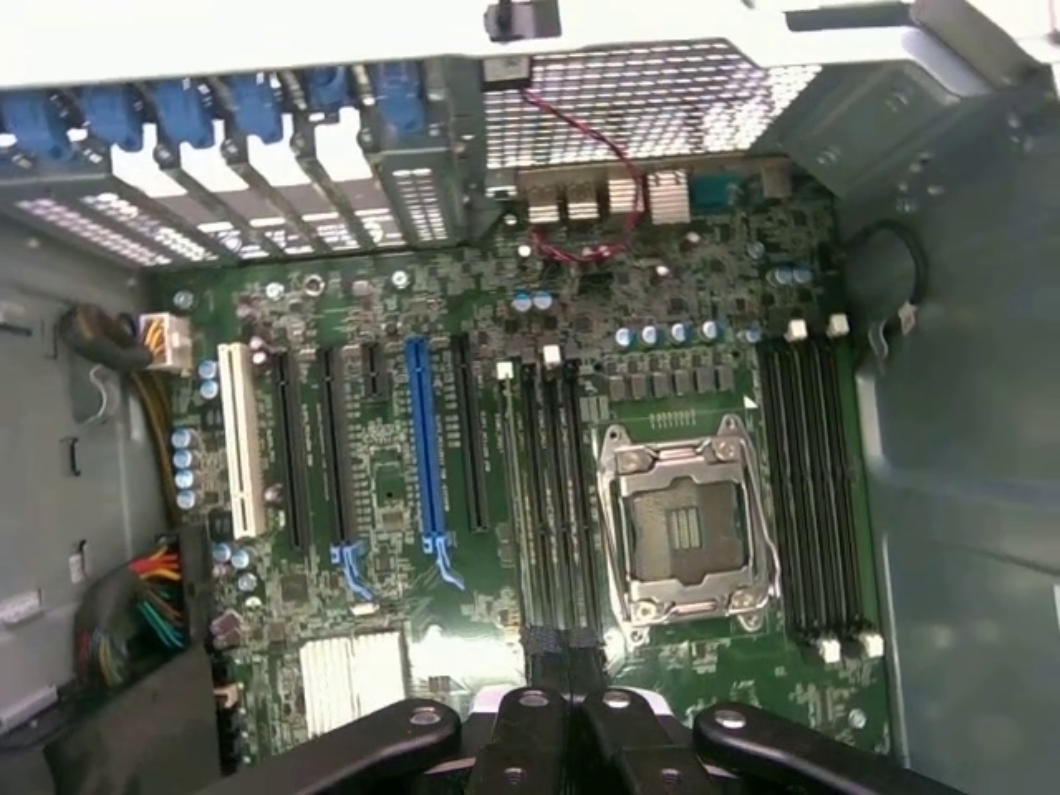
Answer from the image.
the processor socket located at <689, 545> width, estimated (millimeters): 75
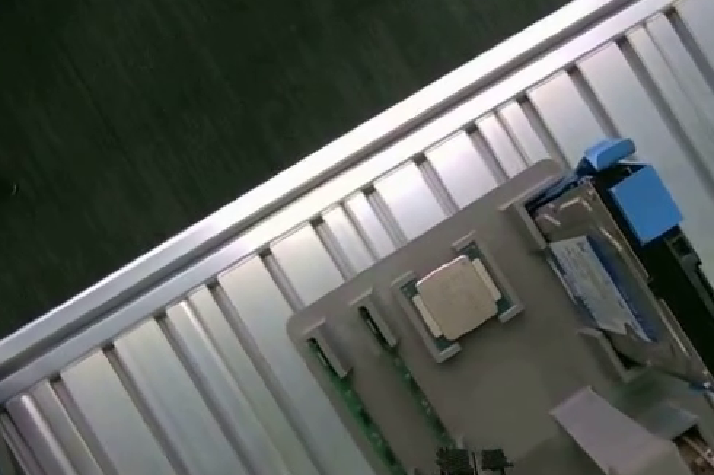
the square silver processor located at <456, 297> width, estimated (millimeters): 48
